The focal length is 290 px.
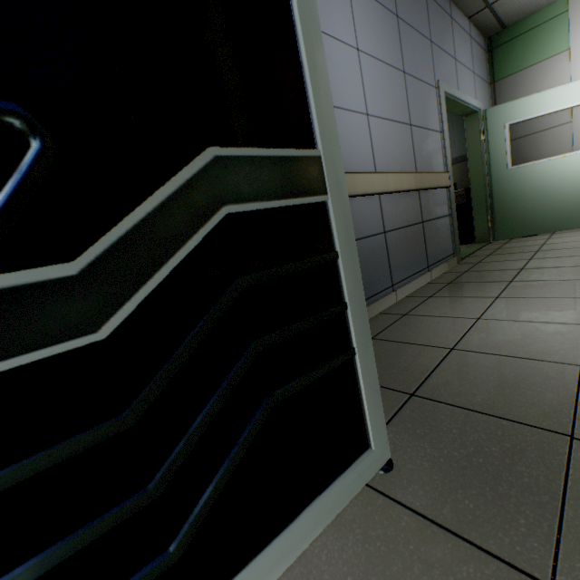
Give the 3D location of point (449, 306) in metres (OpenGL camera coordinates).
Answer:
(1.24, -0.13, -2.26)

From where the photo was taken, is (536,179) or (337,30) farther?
(536,179)

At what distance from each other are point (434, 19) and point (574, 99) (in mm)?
2441

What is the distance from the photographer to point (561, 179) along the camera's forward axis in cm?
430

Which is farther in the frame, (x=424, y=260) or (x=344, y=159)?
(x=424, y=260)

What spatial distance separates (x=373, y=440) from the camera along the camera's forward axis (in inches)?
34.8

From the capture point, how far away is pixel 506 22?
175 inches

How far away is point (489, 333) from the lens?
1.67 meters

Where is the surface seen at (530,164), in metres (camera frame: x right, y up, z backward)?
(3.64, 1.90, -4.39)

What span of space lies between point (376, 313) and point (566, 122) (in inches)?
192

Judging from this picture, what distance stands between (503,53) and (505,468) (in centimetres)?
652

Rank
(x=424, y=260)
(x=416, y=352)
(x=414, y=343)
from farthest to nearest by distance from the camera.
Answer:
1. (x=424, y=260)
2. (x=414, y=343)
3. (x=416, y=352)

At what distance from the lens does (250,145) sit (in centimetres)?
63

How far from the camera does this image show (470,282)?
2803 mm

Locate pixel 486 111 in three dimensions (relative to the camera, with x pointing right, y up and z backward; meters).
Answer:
(3.00, 2.73, -4.43)

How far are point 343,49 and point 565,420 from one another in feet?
8.61

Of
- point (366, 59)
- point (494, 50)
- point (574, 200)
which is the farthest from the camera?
point (494, 50)

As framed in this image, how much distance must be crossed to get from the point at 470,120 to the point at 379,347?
4739mm

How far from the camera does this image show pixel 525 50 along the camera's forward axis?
4.55 m

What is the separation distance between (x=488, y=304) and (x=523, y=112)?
399 centimetres

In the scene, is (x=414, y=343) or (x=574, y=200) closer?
(x=414, y=343)

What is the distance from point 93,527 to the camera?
1.50 feet

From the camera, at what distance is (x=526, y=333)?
1.58m
